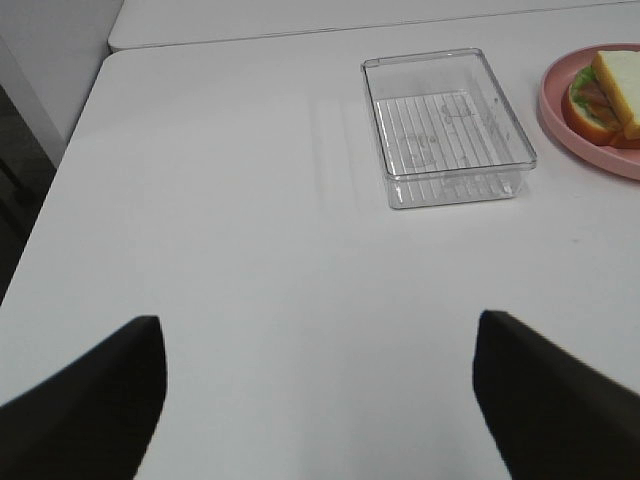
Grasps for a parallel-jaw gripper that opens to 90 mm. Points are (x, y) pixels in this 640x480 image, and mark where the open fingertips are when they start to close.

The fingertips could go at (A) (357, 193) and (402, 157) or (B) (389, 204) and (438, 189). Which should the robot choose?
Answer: A

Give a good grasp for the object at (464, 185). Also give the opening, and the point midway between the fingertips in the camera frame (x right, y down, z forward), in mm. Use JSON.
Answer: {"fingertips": [[482, 148], [543, 161]], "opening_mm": 56, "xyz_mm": [188, -61, 479]}

